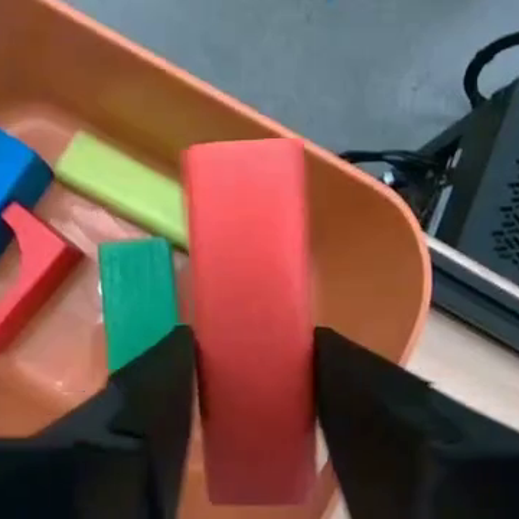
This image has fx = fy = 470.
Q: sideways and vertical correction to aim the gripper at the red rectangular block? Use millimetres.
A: left 4 and up 15
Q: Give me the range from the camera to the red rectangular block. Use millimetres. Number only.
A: 94
